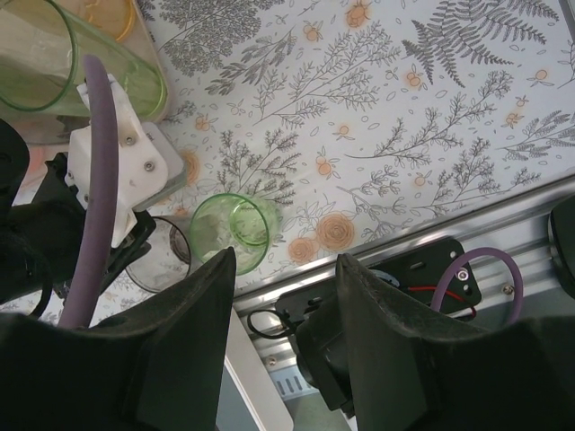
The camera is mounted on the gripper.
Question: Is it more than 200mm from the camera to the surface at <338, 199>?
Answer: Yes

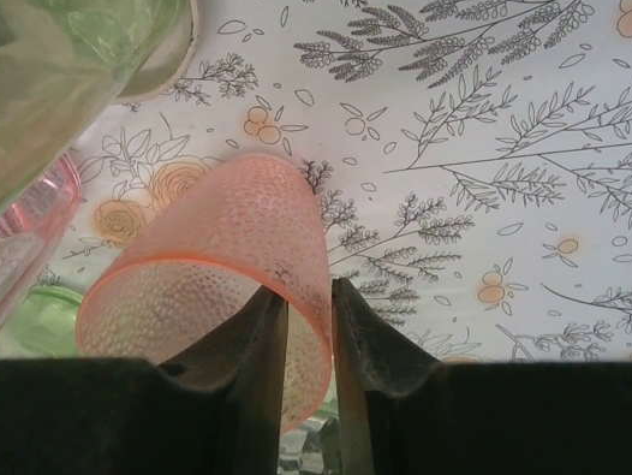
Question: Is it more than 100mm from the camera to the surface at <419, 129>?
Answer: Yes

